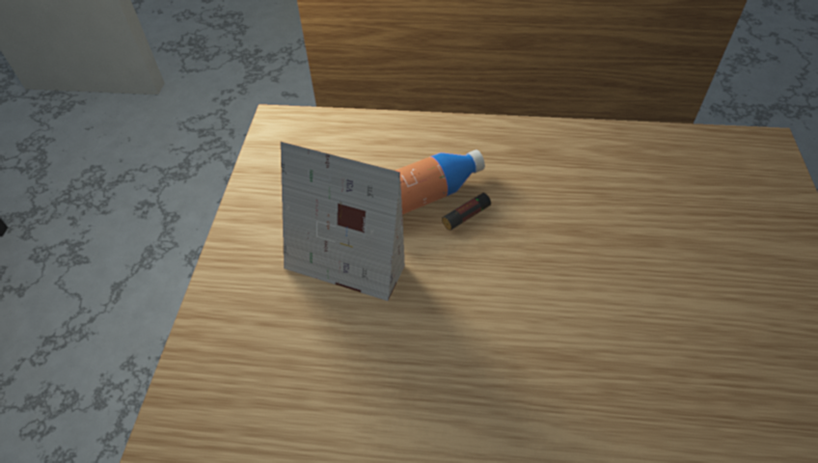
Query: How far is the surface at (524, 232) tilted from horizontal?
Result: About 0°
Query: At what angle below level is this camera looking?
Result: About 51°
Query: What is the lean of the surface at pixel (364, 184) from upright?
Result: About 19°
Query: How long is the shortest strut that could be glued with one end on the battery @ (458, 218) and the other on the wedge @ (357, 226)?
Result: About 8 cm
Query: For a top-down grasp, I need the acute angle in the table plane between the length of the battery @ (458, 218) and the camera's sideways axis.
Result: About 37°
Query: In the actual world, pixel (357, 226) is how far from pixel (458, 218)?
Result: About 16 cm
